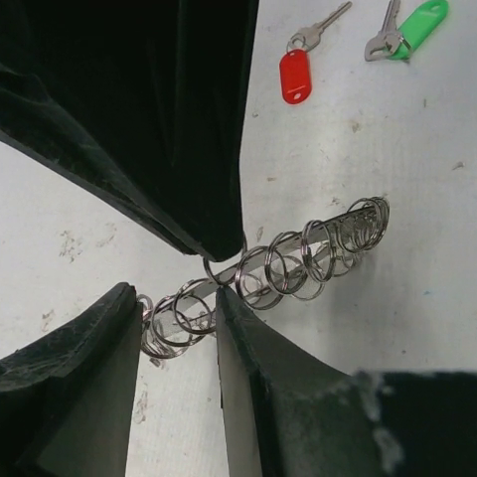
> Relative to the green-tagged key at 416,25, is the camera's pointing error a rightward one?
no
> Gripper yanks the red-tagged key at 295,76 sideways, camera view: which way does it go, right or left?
left
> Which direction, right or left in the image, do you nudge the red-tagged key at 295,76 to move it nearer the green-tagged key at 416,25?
right
